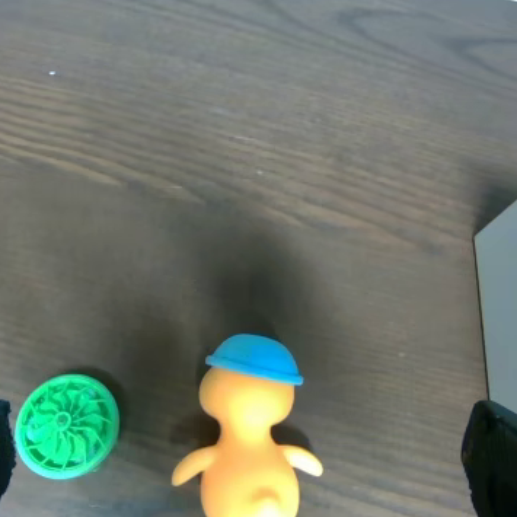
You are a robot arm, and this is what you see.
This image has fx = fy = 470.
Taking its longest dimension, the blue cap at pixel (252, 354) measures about 0.04 meters.
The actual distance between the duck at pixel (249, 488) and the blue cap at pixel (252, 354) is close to 0.06 meters.
